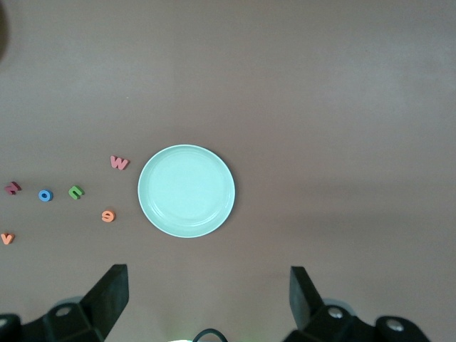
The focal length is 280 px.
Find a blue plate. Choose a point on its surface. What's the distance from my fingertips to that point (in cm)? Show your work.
Where the fingertips would meet: at (211, 272), depth ≈ 16.4 cm
Blue plate: at (186, 184), depth ≈ 58.4 cm
Ahead = object depth - fingertip depth = 58.4 - 16.4 = 42.0 cm
Right of the fingertips ≈ -8.1 cm
Down from the fingertips ≈ -3.3 cm
Straight-line distance = √(ahead² + right² + down²) = √(42.0² + (-8.1)² + (-3.3)²) = 42.9 cm
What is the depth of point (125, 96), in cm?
55.3
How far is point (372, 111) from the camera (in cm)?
55.7
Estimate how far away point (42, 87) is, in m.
0.551
